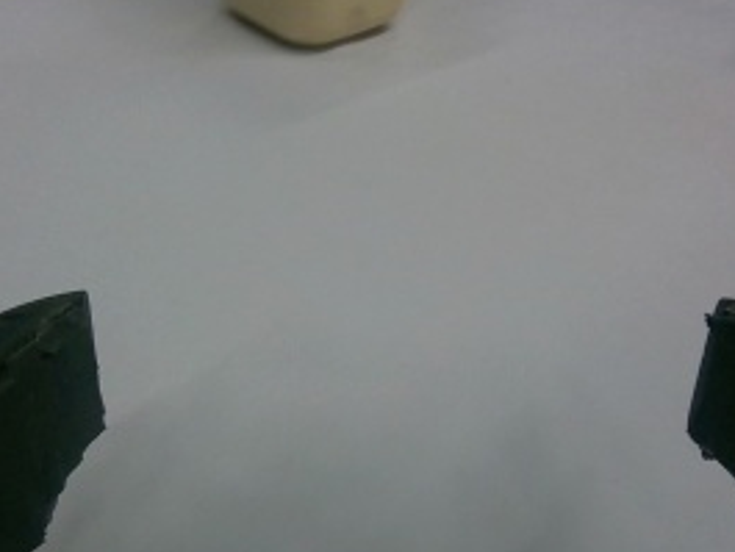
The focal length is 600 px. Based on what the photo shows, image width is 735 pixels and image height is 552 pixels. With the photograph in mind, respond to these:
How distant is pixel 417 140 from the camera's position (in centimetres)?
26.5

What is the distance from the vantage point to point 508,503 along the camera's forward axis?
0.150 metres

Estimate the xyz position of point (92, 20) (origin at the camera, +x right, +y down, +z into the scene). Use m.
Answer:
(-0.145, -0.135, 0.313)

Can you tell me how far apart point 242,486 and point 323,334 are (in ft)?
0.174

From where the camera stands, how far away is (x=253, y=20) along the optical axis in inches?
12.39

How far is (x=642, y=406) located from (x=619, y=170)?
0.413ft

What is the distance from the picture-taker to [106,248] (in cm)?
19.6

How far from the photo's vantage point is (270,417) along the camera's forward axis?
0.519 feet

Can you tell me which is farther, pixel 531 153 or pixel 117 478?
pixel 531 153

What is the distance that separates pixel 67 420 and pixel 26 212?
0.152 meters

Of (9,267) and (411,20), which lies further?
(411,20)

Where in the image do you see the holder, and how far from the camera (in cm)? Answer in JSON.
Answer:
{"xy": [314, 4], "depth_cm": 29.1}

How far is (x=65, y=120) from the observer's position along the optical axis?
24.5 centimetres

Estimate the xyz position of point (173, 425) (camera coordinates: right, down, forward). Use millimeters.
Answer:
(-50, 39, 153)

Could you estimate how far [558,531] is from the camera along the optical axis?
0.146 meters

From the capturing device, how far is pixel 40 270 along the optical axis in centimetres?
18.5
